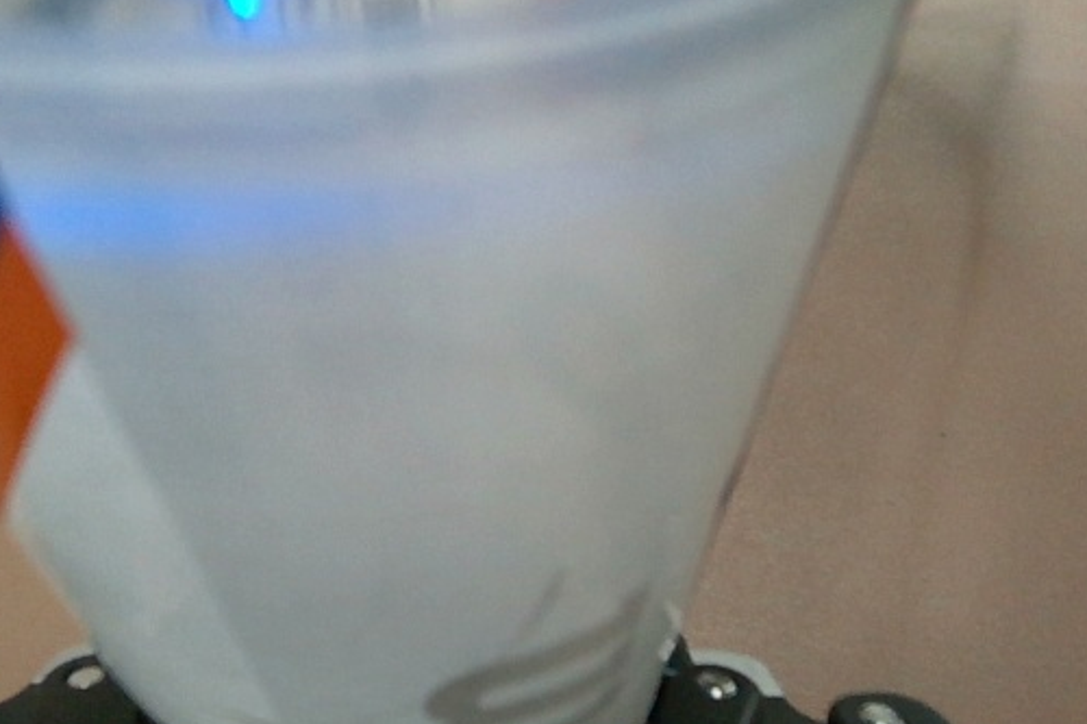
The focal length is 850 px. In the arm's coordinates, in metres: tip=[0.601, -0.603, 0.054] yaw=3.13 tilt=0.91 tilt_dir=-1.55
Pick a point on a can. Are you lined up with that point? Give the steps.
Can: at (407, 366)
Where the gripper would land if lowered straight down: (425, 627)
Gap right in the image ≈ 0.001 m
Gap up in the image ≈ 0.027 m
Image right, in the arm's axes = (cos(yaw), sin(yaw)) = (cos(3.13), sin(3.13)) = (-1.000, 0.012)
Image up, in the arm's axes = (-sin(yaw), cos(yaw)) = (-0.012, -1.000)
Move = gap right * image right + gap up * image up = 0.001 * (-1.000, 0.012) + 0.027 * (-0.012, -1.000) = (-0.001, -0.027) m
New position = tip + move = (0.601, -0.603) + (-0.001, -0.027) = (0.600, -0.630) m
Length of the move = sqrt((-0.001)^2 + (-0.027)^2) = 0.027 m
Lined up (within 0.02 m)? 0.027 >= 0.02, so no
